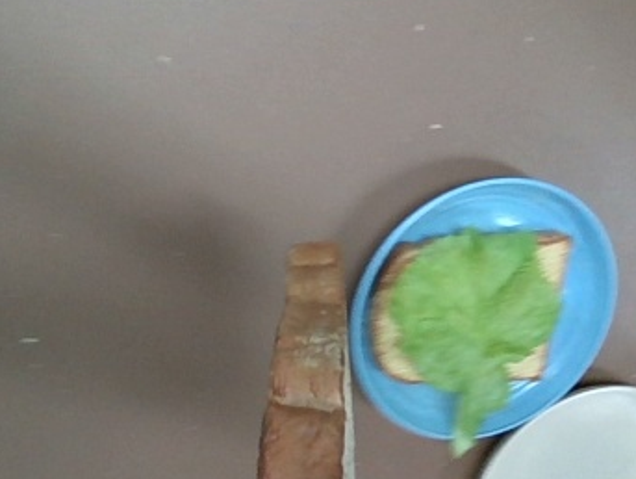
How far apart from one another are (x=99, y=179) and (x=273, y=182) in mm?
103

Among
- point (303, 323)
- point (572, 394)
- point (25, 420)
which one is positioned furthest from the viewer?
point (572, 394)

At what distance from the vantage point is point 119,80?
0.414 meters

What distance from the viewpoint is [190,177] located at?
44.1 cm

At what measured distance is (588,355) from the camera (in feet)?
1.720

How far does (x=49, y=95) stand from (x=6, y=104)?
2.3 cm

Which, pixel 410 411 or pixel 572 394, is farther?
pixel 572 394

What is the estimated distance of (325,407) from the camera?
0.503ft

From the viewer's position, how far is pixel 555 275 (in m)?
0.487

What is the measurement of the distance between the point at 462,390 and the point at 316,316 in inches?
13.14

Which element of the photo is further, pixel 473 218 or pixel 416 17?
pixel 473 218

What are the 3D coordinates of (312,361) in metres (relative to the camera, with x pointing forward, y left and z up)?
(0.165, 0.001, -0.028)

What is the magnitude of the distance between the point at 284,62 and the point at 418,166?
0.109 metres

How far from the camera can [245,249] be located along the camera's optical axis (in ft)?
1.519

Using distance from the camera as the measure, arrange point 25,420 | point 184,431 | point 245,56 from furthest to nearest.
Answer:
point 184,431 > point 25,420 > point 245,56

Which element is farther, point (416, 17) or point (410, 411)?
point (410, 411)

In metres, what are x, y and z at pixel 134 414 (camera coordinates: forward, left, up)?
(0.481, 0.123, -0.119)

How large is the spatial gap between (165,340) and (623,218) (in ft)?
1.118

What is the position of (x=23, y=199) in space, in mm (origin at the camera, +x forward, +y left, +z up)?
(421, 168, 22)

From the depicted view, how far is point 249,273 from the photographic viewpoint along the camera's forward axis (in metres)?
0.468

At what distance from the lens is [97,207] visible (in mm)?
432

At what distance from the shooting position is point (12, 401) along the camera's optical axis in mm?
457

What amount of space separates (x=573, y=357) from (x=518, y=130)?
17.6 centimetres
